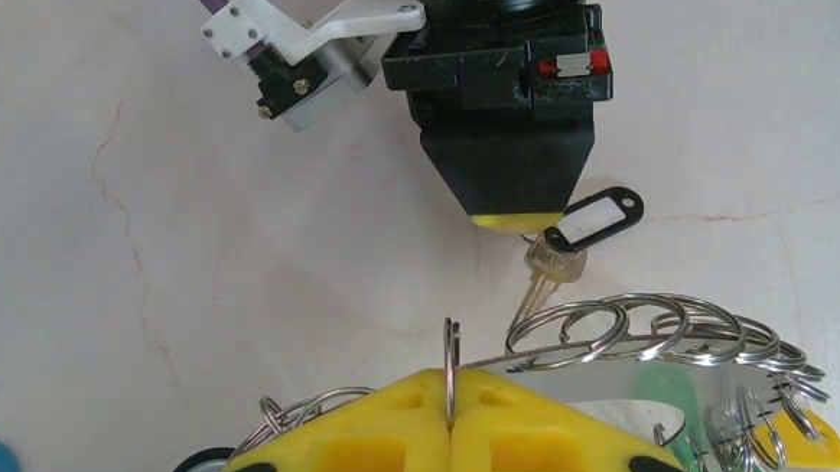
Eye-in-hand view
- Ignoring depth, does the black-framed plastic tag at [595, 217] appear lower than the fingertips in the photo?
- no
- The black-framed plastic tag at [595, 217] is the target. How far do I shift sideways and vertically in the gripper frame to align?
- right 6.7 centimeters and down 5.2 centimeters
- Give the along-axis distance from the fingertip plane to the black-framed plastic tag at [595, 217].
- 16.1 centimeters
